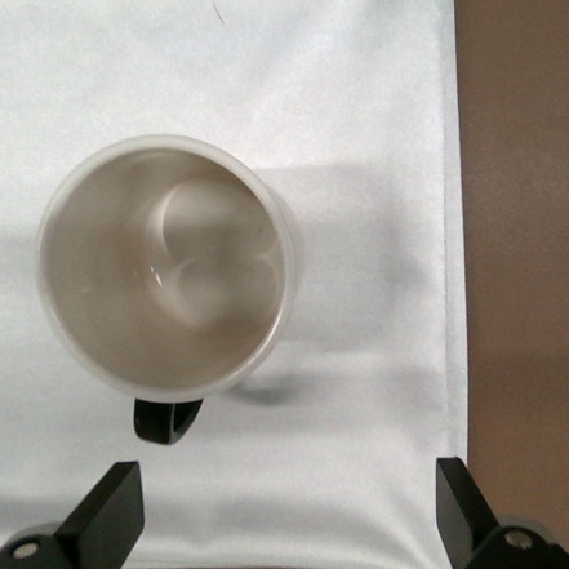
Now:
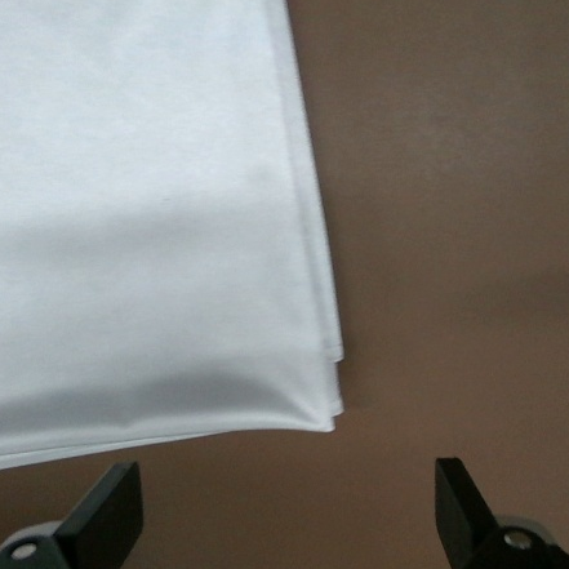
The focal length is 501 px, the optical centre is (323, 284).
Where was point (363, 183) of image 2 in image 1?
[515, 294]
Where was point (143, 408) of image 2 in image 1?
[216, 528]
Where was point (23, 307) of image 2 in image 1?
[95, 390]
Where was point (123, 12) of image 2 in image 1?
[265, 71]
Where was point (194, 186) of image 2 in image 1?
[316, 275]
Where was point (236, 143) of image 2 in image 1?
[374, 232]
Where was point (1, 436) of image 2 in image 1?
hidden
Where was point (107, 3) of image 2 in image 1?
[249, 60]
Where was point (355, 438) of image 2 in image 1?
out of view
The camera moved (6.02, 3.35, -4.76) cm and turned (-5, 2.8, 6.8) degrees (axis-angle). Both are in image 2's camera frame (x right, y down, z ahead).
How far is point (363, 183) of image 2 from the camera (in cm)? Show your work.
Match in image 1: (515, 294)
Lens distortion: small
Corrected for the turn = (515, 294) rotated by (5, -2.8, -6.8) degrees = (485, 229)
Shift in x = 485 - 363 = 122 px
Pixels from centre = 485 - 323 = 162 px
Depth = (focal length · move right - pixels from centre · move ahead) / shift = (501 · 6.02 - 162 · (-4.76)) / 122 = (3016.02 - (-771.12)) / 122 = 3787.14 / 122 = 31.0 cm
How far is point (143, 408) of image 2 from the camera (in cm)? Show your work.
Match in image 1: (216, 528)
Lens distortion: small
Corrected for the turn = (216, 528) rotated by (5, -2.8, -6.8) degrees = (221, 490)
Shift in y = 490 - 408 = 82 px
Pixels from centre = 490 - 284 = 206 px
Depth = (focal length · move down - pixels from centre · move ahead) / shift = (501 · 3.35 - 206 · (-4.76)) / 82 = (1678.35 - (-980.56)) / 82 = 2658.91 / 82 = 32.4 cm
